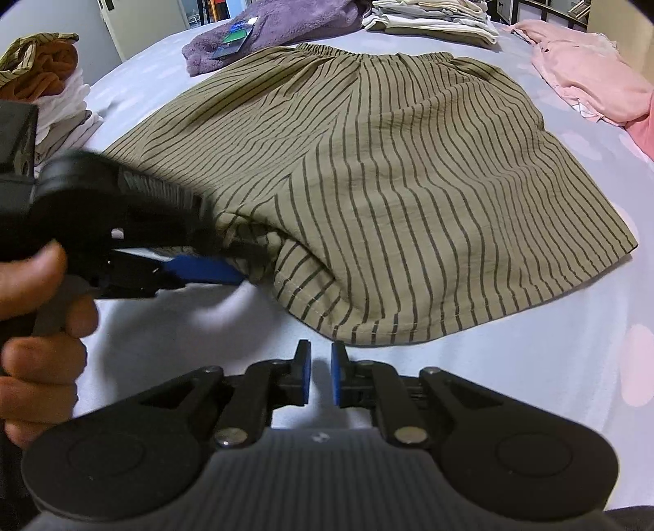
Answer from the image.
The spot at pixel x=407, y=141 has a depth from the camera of 26.8 centimeters.
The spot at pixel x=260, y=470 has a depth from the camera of 4.5 centimeters.
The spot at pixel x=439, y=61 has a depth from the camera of 34.7 centimeters.
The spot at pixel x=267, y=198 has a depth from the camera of 21.9 centimeters.
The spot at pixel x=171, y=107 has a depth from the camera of 34.6 centimeters.
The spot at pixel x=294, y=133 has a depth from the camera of 30.0 centimeters.
